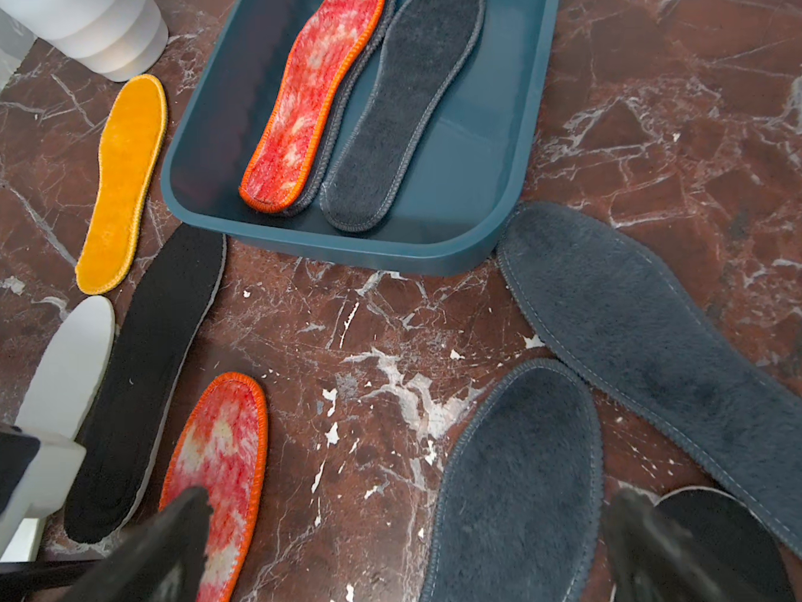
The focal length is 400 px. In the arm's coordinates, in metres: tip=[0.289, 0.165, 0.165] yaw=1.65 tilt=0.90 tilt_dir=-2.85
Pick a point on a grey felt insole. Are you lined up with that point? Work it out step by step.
Grey felt insole: at (402, 98)
Spot straight below the gripper: (471, 480)
Error right in the picture ≈ -0.039 m
Error up in the picture ≈ 0.261 m
Picture right, in the arm's axes = (cos(yaw), sin(yaw)) = (cos(1.65), sin(1.65)) = (-0.079, 0.997)
Picture up, in the arm's axes = (-sin(yaw), cos(yaw)) = (-0.997, -0.079)
Move = error right * picture right + error up * picture up = -0.039 * (-0.079, 0.997) + 0.261 * (-0.997, -0.079) = (-0.257, -0.060) m
Goal = tip + move = (0.289, 0.165) + (-0.257, -0.060) = (0.032, 0.105) m
Distance to move = sqrt((-0.257)^2 + (-0.060)^2) = 0.264 m
Lined up (within 0.02 m)? 0.264 >= 0.02, so no
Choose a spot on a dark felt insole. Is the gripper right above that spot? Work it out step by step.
Dark felt insole: at (520, 491)
Spot straight below the gripper: (471, 480)
Error right in the picture ≈ 0.027 m
Error up in the picture ≈ -0.004 m
Picture right, in the arm's axes = (cos(yaw), sin(yaw)) = (cos(1.65), sin(1.65)) = (-0.079, 0.997)
Picture up, in the arm's axes = (-sin(yaw), cos(yaw)) = (-0.997, -0.079)
Move = error right * picture right + error up * picture up = 0.027 * (-0.079, 0.997) + (-0.004) * (-0.997, -0.079) = (0.002, 0.027) m
Goal = tip + move = (0.289, 0.165) + (0.002, 0.027) = (0.291, 0.192) m
Distance to move = sqrt(0.002^2 + 0.027^2) = 0.027 m
Lined up (within 0.02 m)? 0.027 >= 0.02, so no
